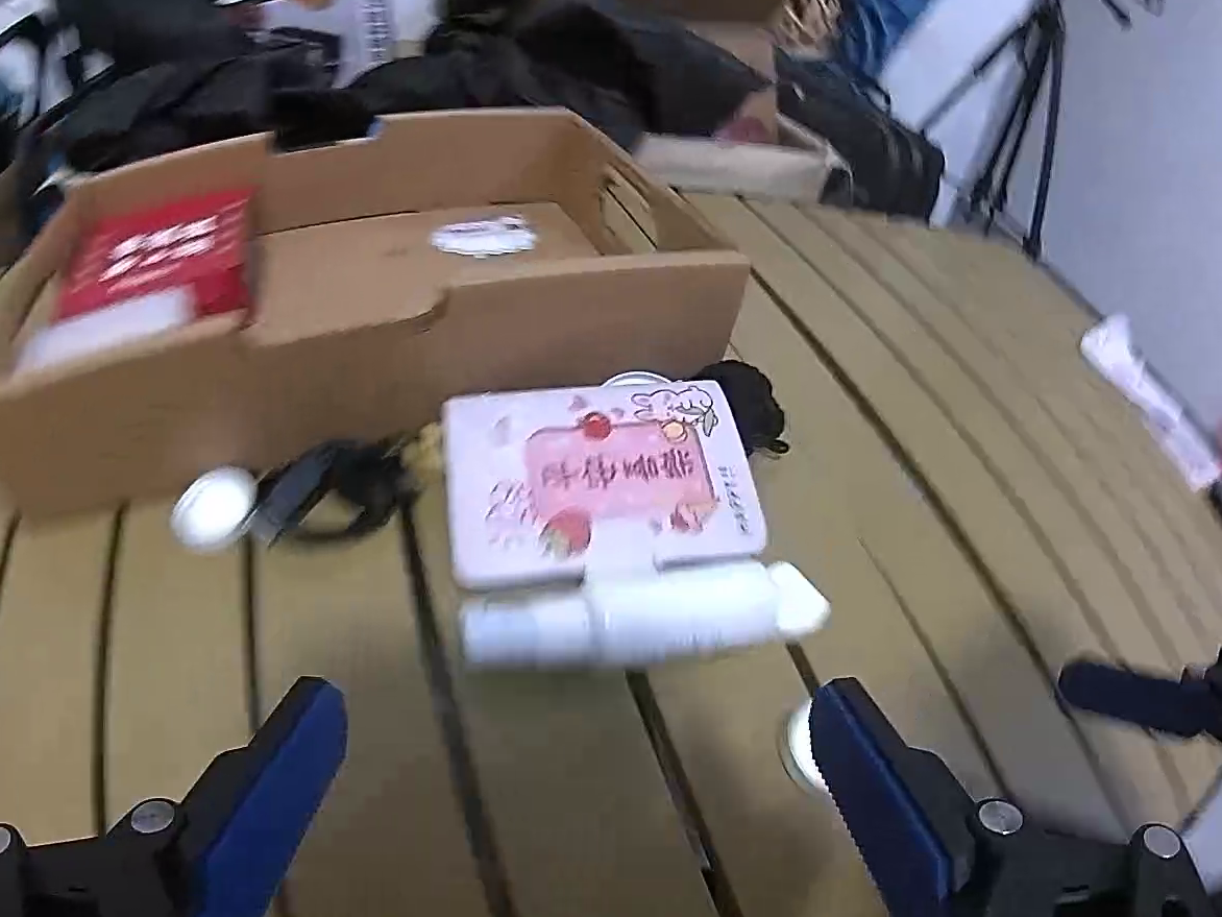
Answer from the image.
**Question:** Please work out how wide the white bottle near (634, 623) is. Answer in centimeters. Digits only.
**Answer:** 2.7

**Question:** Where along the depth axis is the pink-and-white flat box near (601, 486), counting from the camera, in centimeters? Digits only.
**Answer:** 21.1

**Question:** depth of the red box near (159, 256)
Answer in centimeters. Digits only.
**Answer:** 25.8

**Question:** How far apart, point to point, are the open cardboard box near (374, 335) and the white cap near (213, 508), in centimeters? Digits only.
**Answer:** 8.4

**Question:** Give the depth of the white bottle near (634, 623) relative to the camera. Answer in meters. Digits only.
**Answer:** 0.182

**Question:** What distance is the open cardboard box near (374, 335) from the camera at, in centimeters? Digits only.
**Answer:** 19.9

